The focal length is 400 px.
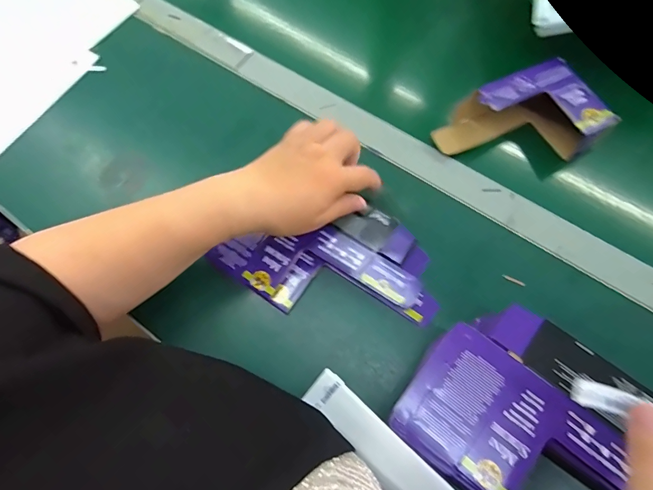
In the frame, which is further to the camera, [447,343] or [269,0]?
[269,0]

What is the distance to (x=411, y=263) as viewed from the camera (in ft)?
1.297

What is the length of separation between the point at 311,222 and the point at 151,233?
0.133 metres

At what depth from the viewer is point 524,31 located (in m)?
0.655

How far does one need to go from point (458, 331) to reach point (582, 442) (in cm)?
11.4

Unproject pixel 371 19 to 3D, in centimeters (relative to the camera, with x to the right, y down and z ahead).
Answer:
(9.8, -49.5, 88.2)

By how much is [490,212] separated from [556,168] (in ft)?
0.399

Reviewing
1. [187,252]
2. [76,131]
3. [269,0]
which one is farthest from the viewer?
[269,0]

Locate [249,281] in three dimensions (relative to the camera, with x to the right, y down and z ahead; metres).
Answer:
(-0.077, 0.037, 0.403)

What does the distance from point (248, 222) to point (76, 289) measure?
15.0 centimetres

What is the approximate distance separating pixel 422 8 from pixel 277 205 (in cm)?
60.0

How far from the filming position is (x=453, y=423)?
303 millimetres

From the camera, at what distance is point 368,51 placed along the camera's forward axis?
943 mm

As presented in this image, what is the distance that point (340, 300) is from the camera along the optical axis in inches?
15.85

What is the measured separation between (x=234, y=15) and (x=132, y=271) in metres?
1.011

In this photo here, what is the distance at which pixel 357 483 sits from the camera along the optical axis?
0.256m

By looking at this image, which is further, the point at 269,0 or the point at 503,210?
the point at 269,0

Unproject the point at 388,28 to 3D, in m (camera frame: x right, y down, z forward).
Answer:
(0.131, -0.458, 0.851)

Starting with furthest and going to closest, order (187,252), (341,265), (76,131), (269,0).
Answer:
(269,0) > (76,131) > (341,265) > (187,252)

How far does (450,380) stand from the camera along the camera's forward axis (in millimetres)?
313

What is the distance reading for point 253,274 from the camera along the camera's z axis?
0.404m

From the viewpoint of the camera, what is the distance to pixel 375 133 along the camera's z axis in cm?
46.2
